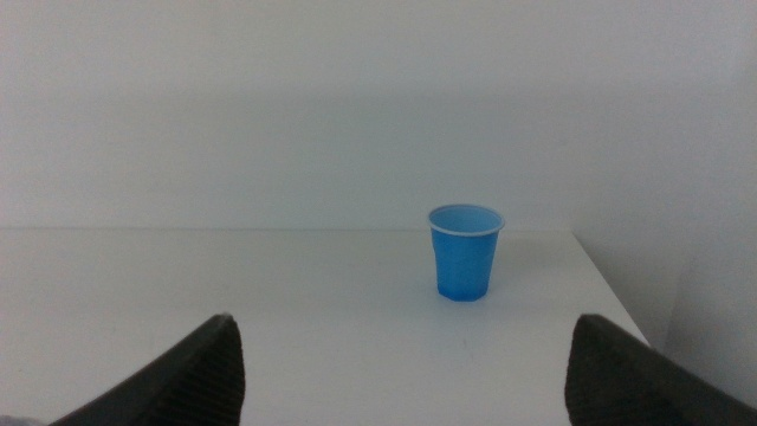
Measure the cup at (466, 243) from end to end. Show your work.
True size ~ 9.2 cm
Edge pixels: (466, 205), (466, 301)
Size in the image = 301 - 205 = 96 px
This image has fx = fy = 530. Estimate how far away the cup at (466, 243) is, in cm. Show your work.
Depth = focal length * true size / size in the image = 530 * 9.2 / 96 = 50.8 cm
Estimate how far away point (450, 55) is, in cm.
57.6
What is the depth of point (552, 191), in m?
0.63
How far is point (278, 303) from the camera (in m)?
0.51
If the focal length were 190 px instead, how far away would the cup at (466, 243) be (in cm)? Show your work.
Depth = focal length * true size / size in the image = 190 * 9.2 / 96 = 18.2 cm
